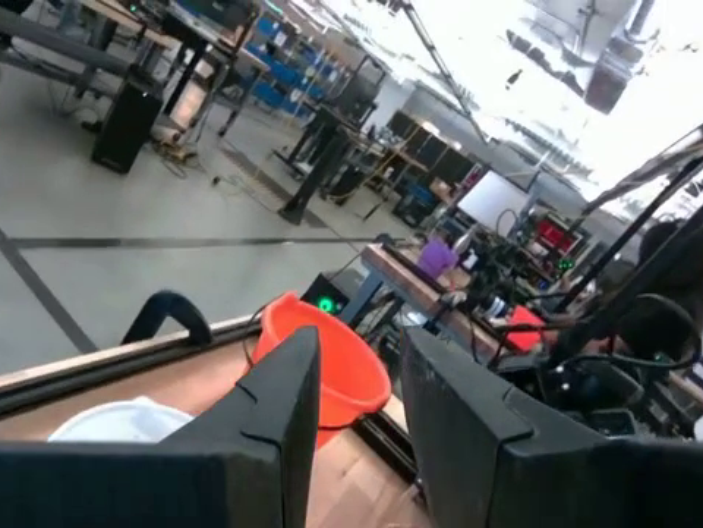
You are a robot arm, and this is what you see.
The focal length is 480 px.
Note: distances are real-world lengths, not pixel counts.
The point at (125, 192) lies at a distance from the point at (142, 417) of about 3.02 meters.
Of the point at (125, 192) and the point at (142, 417), the more remote from the camera is the point at (125, 192).
From the viewpoint, the point at (8, 184) is farther than the point at (87, 363) by approximately 1.79 meters.
The actual distance between the point at (8, 184) and the point at (226, 305) is close to 1.25 meters.
The point at (226, 305) is farther from the camera than the point at (494, 304) by 1.07 meters.
Along the camera's viewing axis, the point at (503, 194) is 2.18 meters out.
